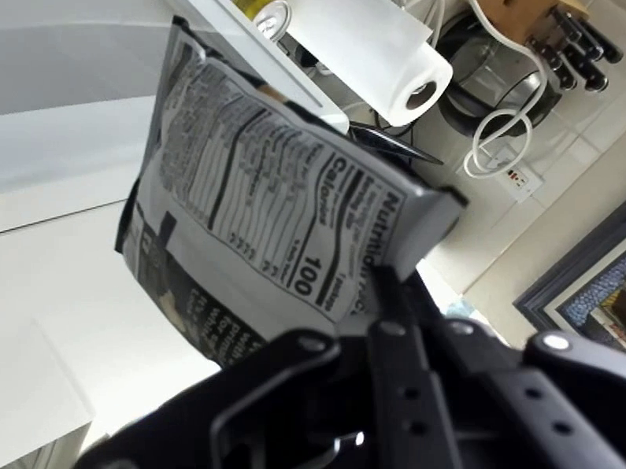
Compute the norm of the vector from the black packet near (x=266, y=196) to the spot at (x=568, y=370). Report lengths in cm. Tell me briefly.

approx 9.7 cm

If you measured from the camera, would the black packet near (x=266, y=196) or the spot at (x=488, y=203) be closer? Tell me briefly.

The black packet near (x=266, y=196), it seems.

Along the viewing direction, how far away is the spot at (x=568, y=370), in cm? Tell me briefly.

Maybe 11.6 cm.

